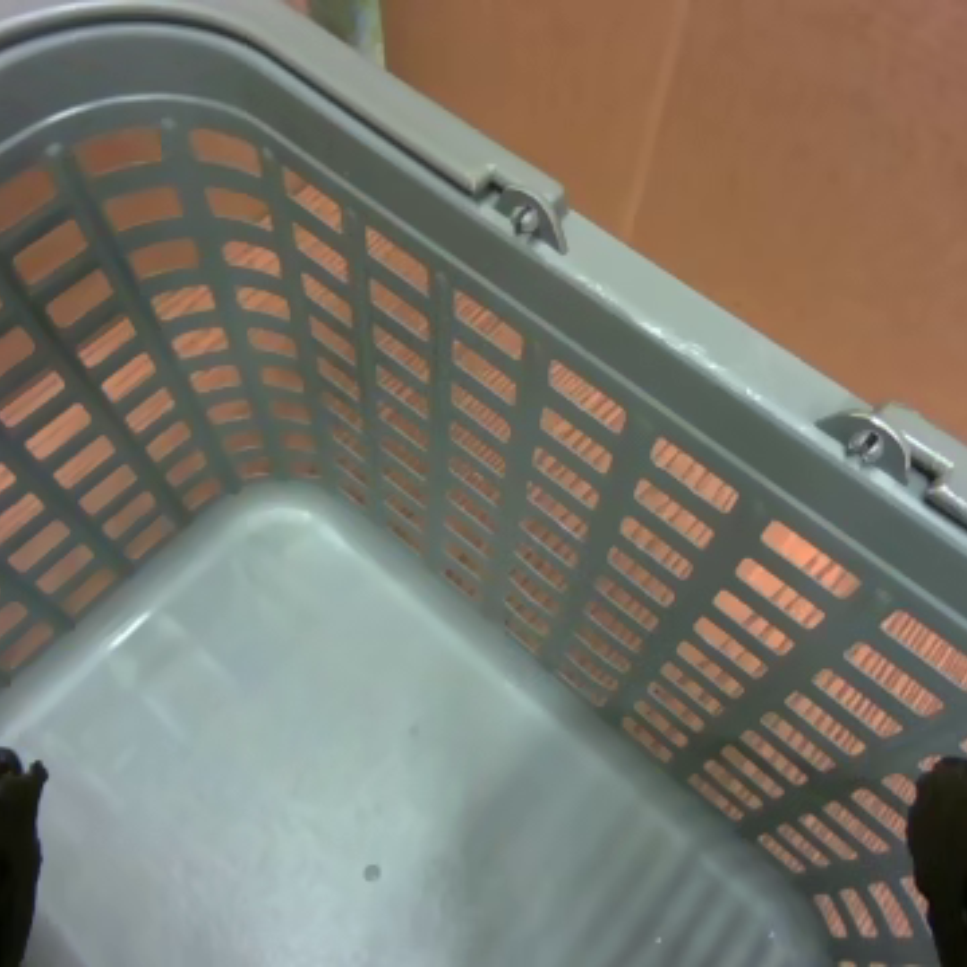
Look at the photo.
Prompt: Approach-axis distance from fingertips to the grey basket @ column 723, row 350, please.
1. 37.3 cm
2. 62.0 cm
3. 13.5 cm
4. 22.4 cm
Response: 3.

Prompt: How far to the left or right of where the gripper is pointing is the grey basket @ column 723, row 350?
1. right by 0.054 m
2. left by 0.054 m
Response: 1.

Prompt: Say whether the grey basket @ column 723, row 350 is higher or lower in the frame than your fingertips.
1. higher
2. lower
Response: 1.

